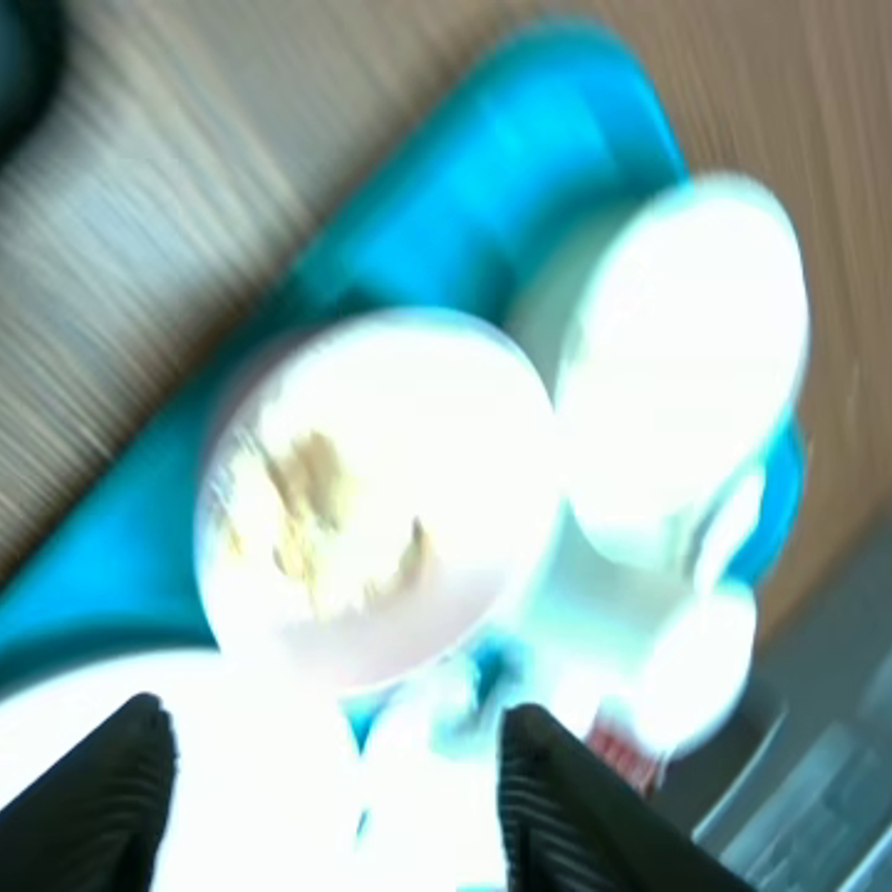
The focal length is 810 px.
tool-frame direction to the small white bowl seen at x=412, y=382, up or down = down
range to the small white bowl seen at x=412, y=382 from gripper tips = 17.1 cm
